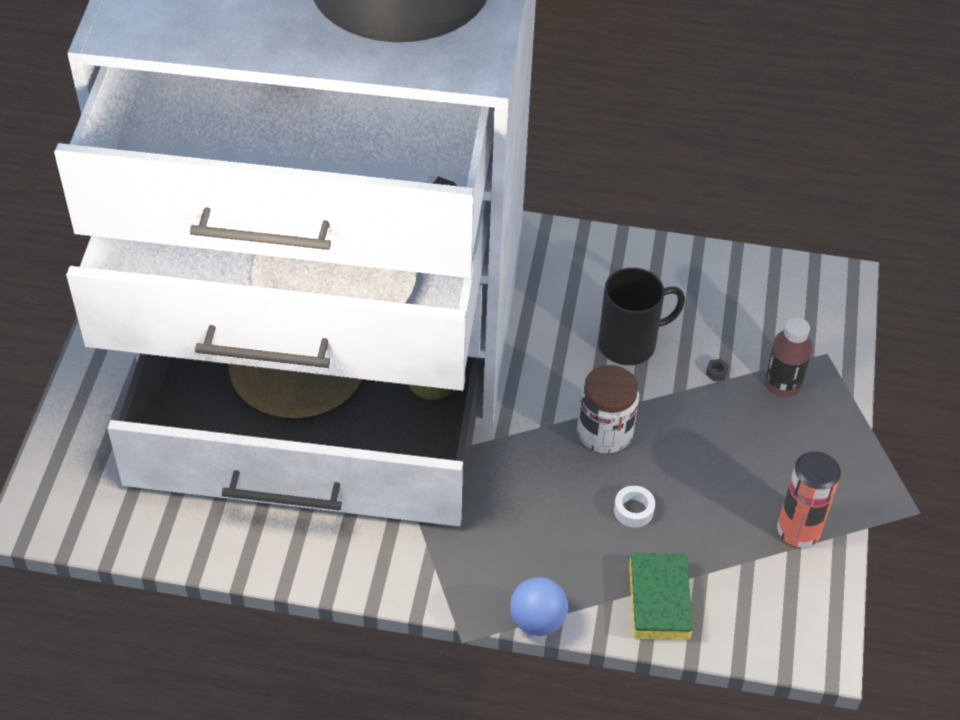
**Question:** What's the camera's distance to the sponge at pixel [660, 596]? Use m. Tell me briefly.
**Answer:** 2.0 m or so.

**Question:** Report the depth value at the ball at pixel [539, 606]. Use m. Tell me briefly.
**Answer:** 1.9 m or so.

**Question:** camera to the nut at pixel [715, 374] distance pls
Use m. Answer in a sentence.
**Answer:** Its depth is about 2.2 m.

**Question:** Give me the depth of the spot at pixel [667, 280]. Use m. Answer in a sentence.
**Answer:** I'd say 2.3 m.

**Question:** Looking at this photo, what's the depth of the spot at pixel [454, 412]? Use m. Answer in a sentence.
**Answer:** The camera is 2.1 m from the spot at pixel [454, 412].

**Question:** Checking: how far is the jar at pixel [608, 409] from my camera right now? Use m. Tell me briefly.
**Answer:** Somewhere near 2.0 m.

